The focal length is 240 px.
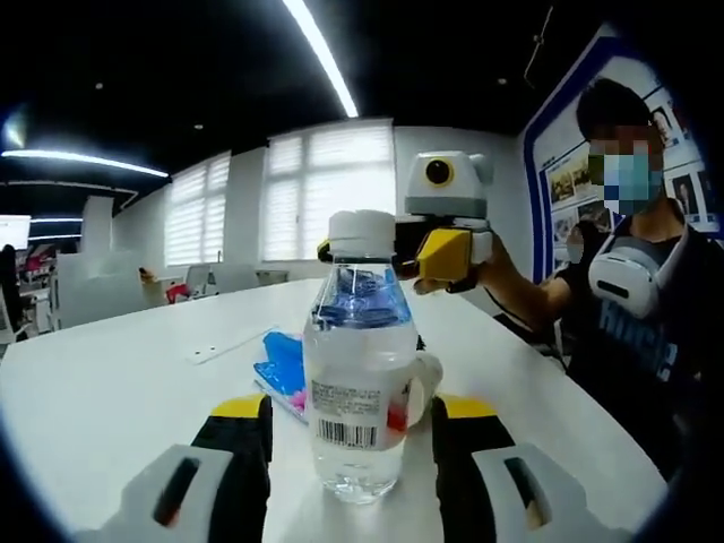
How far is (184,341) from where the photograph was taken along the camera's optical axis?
0.375 metres

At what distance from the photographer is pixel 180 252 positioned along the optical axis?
3033mm

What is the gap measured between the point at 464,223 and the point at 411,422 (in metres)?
0.175

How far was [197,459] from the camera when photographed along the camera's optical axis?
0.155 ft

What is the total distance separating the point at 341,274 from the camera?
10.5 cm

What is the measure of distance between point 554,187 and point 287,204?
2852 mm

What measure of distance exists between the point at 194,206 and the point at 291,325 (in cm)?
363.5

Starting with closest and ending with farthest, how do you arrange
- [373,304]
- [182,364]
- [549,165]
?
[373,304], [182,364], [549,165]

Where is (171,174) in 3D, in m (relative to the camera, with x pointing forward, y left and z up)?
(2.963, 3.411, 2.030)

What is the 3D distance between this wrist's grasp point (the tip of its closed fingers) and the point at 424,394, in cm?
7.9

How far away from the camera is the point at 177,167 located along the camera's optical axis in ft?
9.534

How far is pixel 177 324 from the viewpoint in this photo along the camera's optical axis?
0.486 m

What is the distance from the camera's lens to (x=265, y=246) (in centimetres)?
272.9

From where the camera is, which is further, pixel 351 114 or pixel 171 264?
pixel 171 264

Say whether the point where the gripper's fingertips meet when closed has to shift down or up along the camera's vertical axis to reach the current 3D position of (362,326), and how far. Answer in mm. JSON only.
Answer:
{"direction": "up", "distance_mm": 35}

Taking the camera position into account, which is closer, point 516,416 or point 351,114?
point 516,416

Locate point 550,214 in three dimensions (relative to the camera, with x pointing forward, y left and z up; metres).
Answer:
(1.662, -1.784, 0.688)

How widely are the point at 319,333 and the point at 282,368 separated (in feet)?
0.588

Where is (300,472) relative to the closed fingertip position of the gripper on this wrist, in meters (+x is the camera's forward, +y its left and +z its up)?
(0.007, 0.041, -0.082)

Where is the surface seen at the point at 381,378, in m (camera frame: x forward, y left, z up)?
(0.094, -0.009, -0.037)

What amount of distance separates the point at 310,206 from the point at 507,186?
2225mm

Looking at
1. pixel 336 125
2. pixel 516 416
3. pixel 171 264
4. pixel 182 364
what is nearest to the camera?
pixel 516 416

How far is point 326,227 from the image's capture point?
2.562 metres

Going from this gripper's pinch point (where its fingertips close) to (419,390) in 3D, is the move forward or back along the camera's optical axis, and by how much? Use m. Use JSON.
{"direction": "forward", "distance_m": 0.047}

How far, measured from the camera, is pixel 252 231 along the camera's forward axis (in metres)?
2.715

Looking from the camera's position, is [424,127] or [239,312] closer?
[239,312]

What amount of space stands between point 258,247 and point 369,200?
4.688 ft
